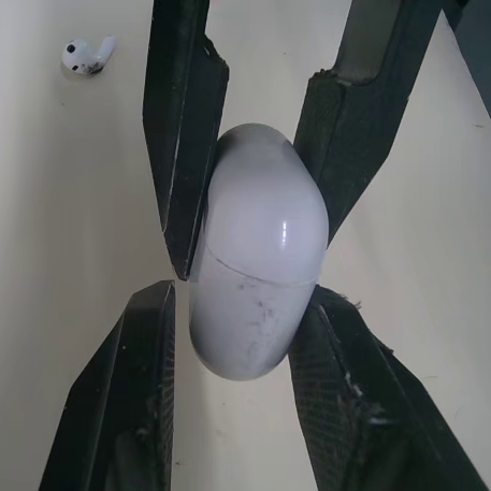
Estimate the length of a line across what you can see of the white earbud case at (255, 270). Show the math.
Actual size ≈ 4.8 cm
Edges: (233, 379), (284, 136)
Size in pixels = √((284 − 233)² + (379 − 136)²) = 248 px
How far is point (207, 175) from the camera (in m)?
0.08
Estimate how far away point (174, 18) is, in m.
0.07
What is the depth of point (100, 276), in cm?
16.3
